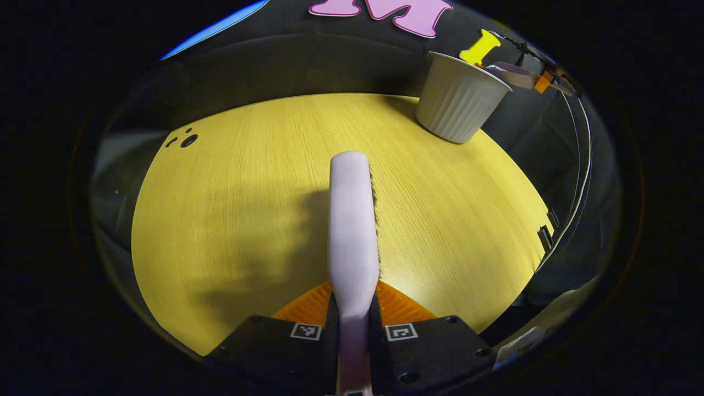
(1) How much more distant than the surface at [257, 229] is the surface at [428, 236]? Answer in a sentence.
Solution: The gap is 2.9 cm.
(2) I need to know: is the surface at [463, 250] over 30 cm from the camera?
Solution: nope
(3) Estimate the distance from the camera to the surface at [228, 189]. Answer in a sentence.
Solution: It's about 20.2 cm away.
